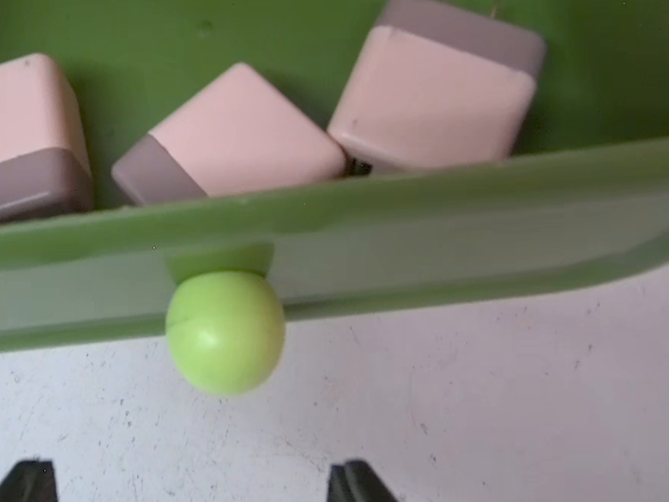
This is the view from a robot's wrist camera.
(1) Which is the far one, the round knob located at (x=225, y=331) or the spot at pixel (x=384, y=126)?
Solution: I think the spot at pixel (x=384, y=126).
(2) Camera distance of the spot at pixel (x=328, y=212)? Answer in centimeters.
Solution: It's about 7.8 centimeters away.
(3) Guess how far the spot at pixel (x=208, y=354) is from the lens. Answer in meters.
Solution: The spot at pixel (x=208, y=354) sits about 0.091 meters away.
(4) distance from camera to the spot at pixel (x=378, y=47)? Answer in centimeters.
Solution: It's 13.3 centimeters away.
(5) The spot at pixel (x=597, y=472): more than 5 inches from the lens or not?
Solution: Yes.
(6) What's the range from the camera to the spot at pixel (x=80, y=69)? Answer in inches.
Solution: It's roughly 5.3 inches from the lens.
